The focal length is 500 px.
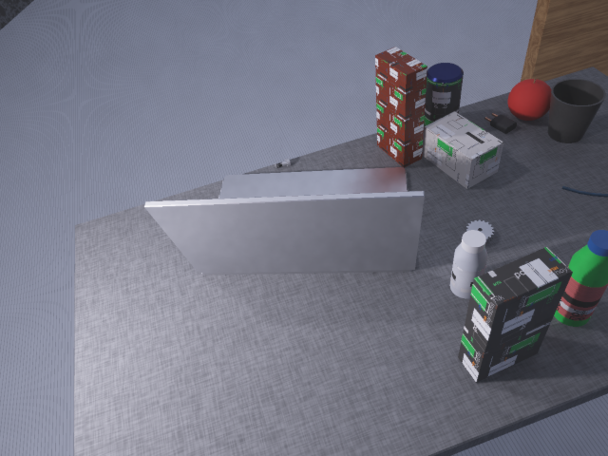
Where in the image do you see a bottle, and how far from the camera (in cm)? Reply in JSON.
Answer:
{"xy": [468, 263], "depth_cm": 67.2}

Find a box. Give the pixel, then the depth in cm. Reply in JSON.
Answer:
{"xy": [400, 104], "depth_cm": 84.3}

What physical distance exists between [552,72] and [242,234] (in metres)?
1.41

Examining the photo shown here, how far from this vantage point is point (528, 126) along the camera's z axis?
3.167 feet

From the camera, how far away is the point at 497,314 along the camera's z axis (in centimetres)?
52.6

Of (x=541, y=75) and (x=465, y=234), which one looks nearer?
(x=465, y=234)

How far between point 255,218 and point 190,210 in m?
0.08

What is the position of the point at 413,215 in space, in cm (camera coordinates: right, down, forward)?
(13.5, -1.6, 61.8)

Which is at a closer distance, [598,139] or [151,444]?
[151,444]

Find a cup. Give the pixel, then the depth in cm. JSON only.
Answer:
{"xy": [573, 117], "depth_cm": 87.0}

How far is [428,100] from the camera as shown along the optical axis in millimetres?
938

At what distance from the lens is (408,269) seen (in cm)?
76.3

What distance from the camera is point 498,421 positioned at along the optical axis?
60.7cm

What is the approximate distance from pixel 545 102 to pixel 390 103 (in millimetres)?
302

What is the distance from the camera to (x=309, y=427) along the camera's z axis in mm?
631

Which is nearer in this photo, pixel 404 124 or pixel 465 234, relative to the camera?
pixel 465 234

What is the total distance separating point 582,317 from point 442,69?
49.3cm

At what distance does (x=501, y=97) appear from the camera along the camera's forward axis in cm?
103.9

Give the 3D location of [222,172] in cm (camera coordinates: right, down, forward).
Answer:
(-40.0, -27.4, 247.4)

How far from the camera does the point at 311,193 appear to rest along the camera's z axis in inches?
35.42
